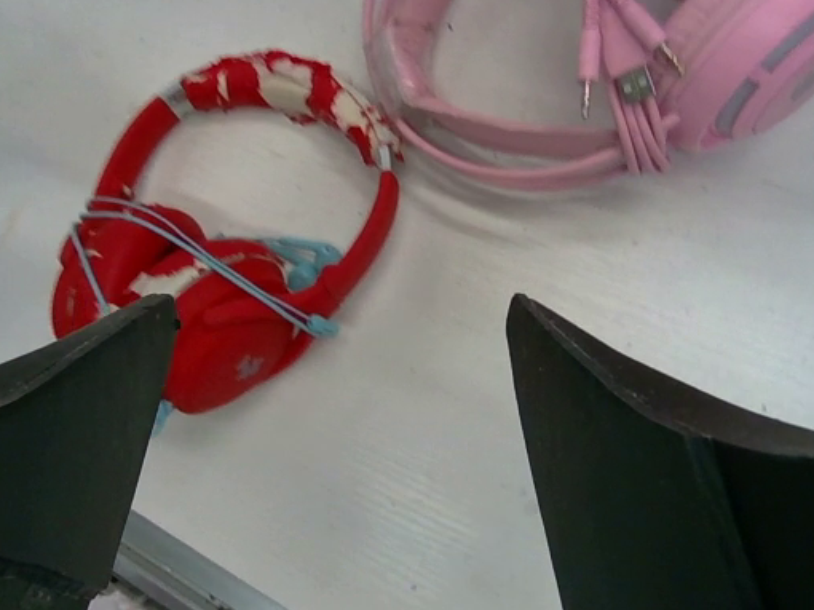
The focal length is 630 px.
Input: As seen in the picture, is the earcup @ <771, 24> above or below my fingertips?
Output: Above.
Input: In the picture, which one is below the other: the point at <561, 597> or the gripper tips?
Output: The point at <561, 597>.
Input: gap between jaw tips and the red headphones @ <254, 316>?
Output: 5.3 inches.
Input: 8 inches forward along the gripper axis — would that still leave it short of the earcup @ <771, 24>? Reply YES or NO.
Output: NO.
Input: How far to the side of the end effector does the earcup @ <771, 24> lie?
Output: 5.9 inches to the right.
